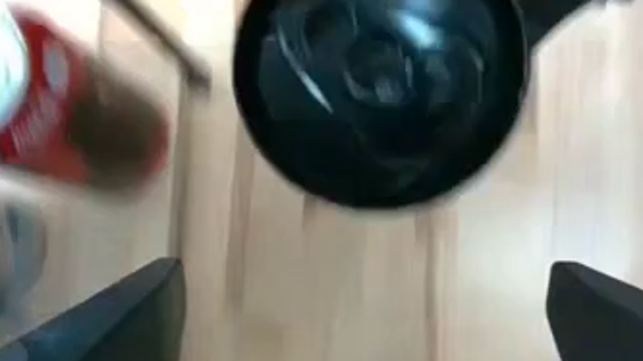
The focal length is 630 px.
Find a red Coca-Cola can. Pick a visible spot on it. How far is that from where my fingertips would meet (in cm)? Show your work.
Where the fingertips would meet: pixel (368, 287), depth: about 11.0 cm
Red Coca-Cola can: pixel (20, 103), depth: about 22.3 cm
Ahead = object depth - fingertip depth = 22.3 - 11.0 = 11.3 cm
Right of the fingertips: about -11.4 cm
Down from the fingertips: about -4.6 cm
Distance = sqrt(ahead^2 + right^2 + down^2) = sqrt(11.3^2 + (-11.4)^2 + (-4.6)^2) = 16.7 cm
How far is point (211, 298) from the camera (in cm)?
36.8
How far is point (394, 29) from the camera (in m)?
0.148
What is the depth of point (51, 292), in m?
0.337
